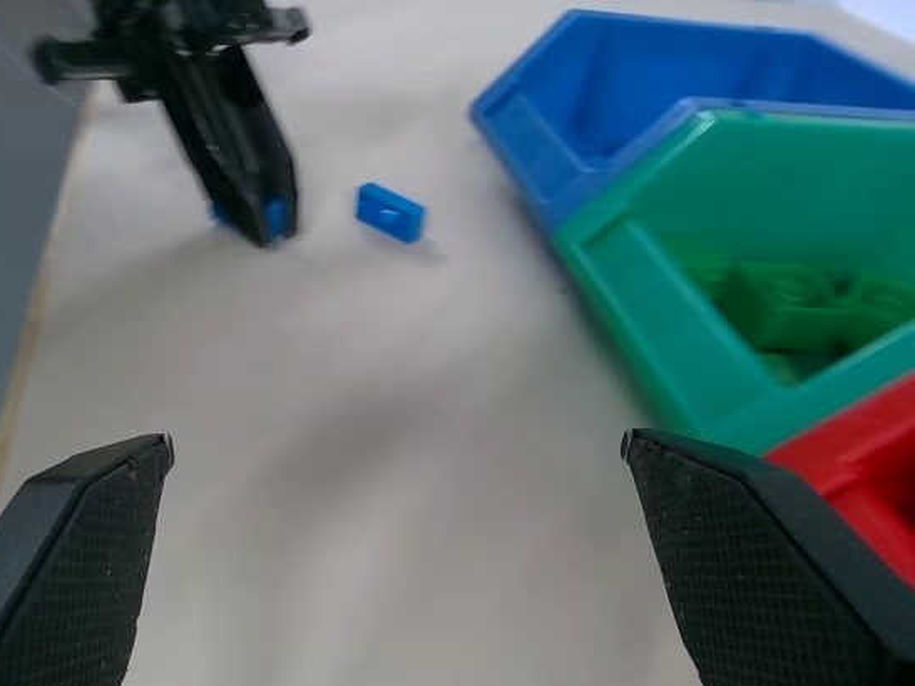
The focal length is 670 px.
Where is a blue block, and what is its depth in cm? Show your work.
Location: (385, 209)
Edges: (359, 198), (422, 228)
Apparent size = √((422 - 359)² + (228 - 198)²) = 70 px
Real size ≈ 3.0 cm
Depth = focal length × real size / apparent size = 670 × 3.0 / 70 = 28.7 cm
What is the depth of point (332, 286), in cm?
25.5
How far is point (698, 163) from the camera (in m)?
0.22
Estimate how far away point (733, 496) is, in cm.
7.5
